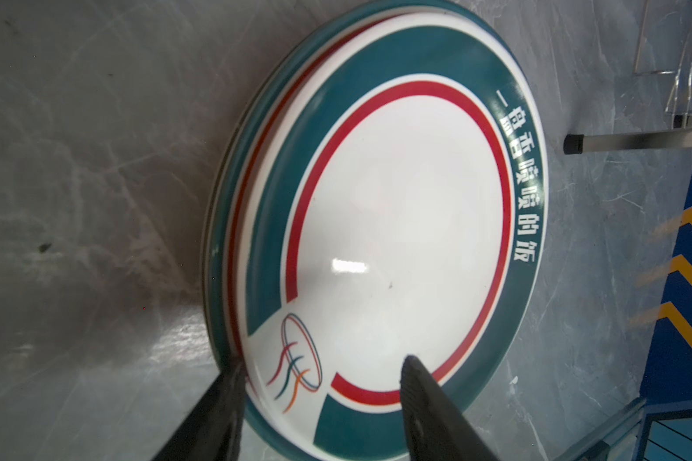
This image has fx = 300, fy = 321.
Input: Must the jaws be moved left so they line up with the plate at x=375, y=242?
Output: no
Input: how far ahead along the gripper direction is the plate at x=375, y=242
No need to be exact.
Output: 5 cm
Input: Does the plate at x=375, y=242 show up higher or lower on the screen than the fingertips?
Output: higher
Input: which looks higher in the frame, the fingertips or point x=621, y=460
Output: the fingertips
